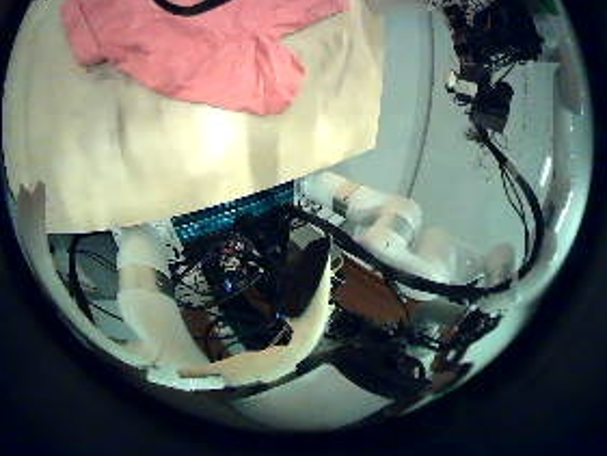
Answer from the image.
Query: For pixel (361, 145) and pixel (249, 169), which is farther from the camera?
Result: pixel (361, 145)
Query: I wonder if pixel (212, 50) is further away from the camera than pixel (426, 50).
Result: no
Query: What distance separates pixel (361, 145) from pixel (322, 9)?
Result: approx. 468 mm
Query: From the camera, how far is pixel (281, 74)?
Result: approx. 159 mm
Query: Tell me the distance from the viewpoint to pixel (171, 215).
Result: approx. 248 mm
